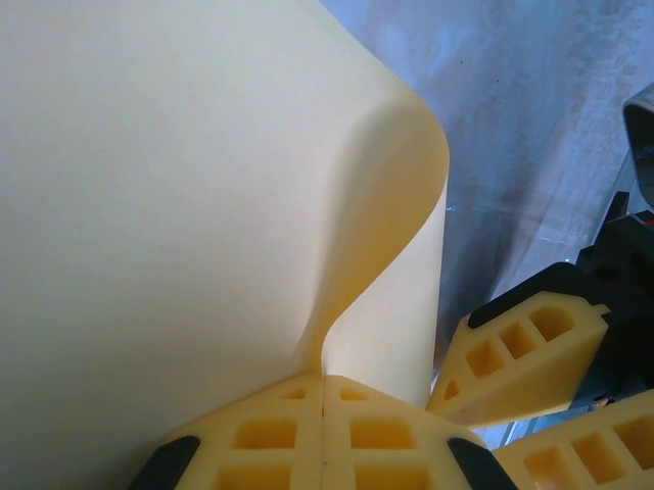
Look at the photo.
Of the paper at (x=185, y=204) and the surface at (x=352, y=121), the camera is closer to the paper at (x=185, y=204).
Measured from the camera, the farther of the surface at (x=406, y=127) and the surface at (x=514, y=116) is the surface at (x=514, y=116).
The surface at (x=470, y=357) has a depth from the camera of 5 in.
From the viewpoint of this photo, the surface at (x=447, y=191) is 5 in away.
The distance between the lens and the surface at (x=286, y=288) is 3 in.
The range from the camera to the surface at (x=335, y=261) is 3 in.
